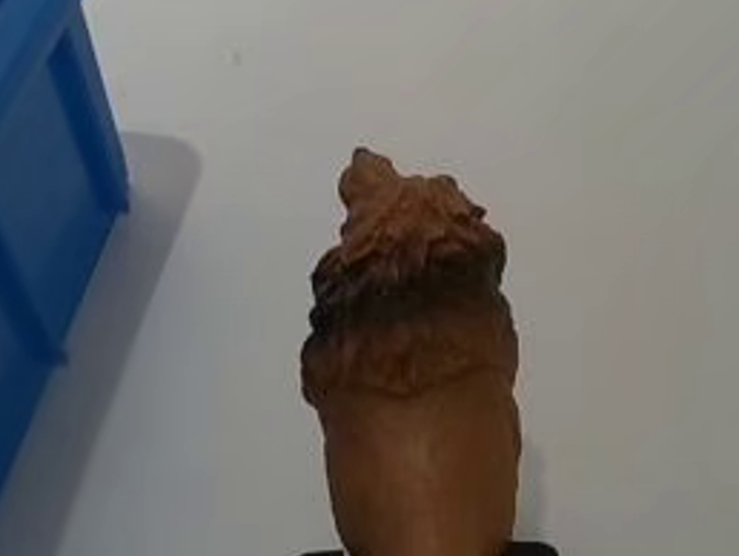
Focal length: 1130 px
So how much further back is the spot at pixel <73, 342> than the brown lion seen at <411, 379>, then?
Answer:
3.3 in
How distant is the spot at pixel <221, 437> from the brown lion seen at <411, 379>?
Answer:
3.0 in
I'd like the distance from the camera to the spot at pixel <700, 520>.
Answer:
8.3 in
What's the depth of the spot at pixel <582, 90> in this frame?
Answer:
11.7 in
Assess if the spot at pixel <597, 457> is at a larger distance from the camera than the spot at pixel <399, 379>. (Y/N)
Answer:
Y
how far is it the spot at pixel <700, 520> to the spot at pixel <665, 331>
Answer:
1.8 in
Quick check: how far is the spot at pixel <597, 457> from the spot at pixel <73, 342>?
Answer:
4.5 in
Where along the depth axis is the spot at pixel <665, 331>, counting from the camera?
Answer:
9.5 in
